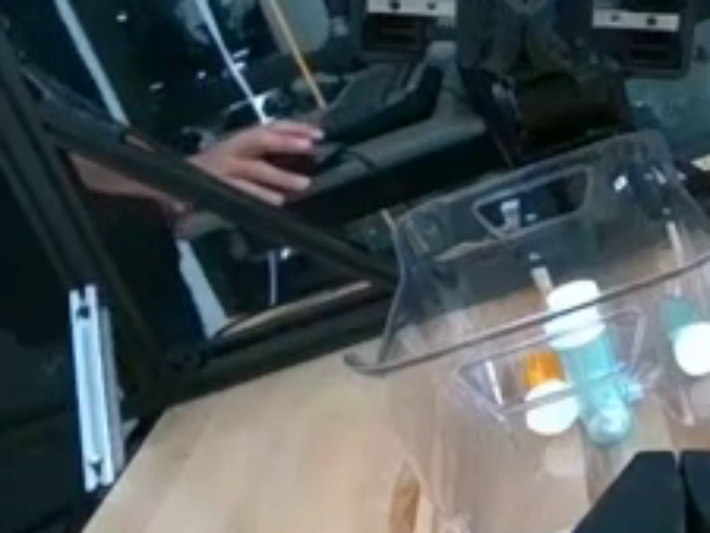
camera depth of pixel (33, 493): 3.055 m
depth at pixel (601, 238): 0.628 m
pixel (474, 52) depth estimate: 0.582 m
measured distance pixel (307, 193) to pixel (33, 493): 2.209 m
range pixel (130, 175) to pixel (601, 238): 0.340 m
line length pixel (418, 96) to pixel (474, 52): 0.648 m
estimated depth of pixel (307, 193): 1.129 m
